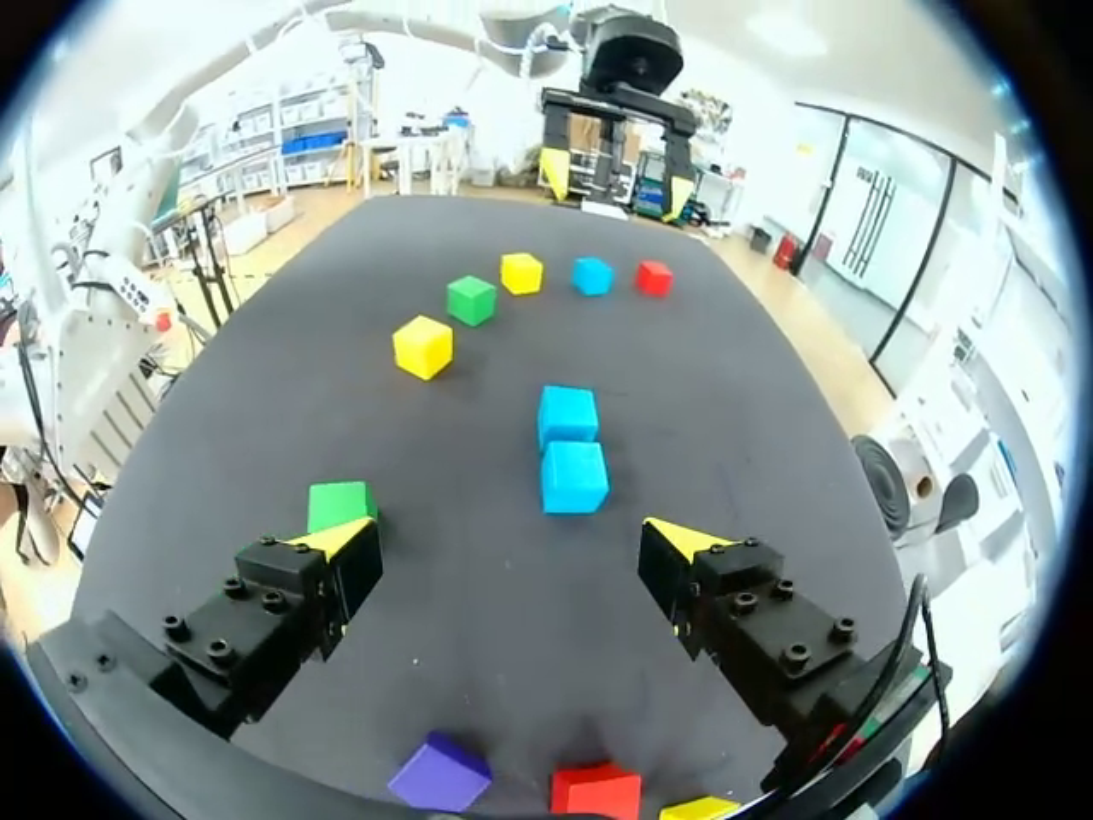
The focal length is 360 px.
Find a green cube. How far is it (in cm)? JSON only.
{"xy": [472, 298], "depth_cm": 28.9}
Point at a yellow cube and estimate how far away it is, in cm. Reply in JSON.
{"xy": [422, 340], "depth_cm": 24.0}
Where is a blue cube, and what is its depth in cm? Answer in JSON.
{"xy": [574, 468], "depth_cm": 18.5}
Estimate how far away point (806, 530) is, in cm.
19.6
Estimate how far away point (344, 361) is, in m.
0.261
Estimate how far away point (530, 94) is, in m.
2.931
